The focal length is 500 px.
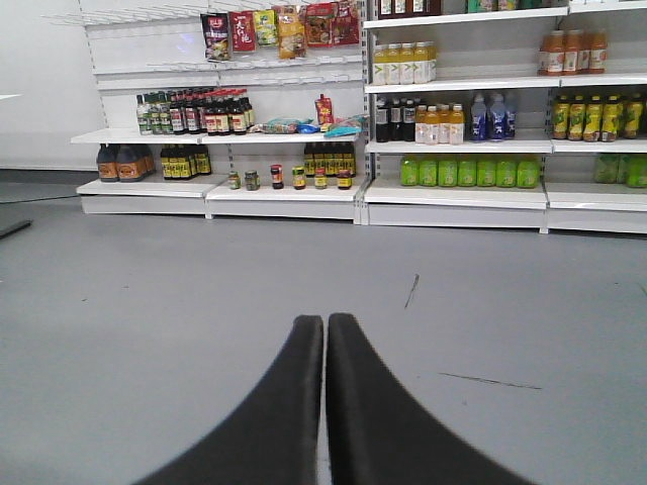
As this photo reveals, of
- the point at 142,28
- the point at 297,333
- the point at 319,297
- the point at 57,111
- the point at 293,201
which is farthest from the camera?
the point at 57,111

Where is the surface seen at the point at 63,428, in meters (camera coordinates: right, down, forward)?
(-0.722, 0.567, 1.421)

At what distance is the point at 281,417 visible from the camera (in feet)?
0.243

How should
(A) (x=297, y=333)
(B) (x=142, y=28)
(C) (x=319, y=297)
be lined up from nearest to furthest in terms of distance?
1. (A) (x=297, y=333)
2. (C) (x=319, y=297)
3. (B) (x=142, y=28)

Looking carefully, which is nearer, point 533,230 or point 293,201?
point 533,230

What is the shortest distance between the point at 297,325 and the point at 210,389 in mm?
1542

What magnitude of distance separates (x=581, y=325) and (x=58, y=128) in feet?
11.366

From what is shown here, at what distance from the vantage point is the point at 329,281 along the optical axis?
2122 mm

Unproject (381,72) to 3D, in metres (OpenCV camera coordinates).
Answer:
(0.301, -0.765, 2.457)

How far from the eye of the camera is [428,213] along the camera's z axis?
2557 millimetres

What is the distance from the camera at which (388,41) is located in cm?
266.8

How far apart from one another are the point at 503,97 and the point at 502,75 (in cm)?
15.4

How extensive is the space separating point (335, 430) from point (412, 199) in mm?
2516

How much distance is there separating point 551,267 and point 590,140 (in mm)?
671

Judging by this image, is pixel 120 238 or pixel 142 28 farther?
pixel 142 28

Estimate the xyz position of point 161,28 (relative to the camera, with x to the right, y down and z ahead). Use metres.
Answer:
(-0.945, -1.185, 2.994)

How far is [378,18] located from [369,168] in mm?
833

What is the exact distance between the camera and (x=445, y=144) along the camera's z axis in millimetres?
2477

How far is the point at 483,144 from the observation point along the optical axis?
2441 millimetres

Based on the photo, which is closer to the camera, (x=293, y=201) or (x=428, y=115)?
(x=428, y=115)

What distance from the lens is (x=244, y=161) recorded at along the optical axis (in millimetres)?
3181

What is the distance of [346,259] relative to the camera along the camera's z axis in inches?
91.21

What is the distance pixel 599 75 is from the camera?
2256 mm
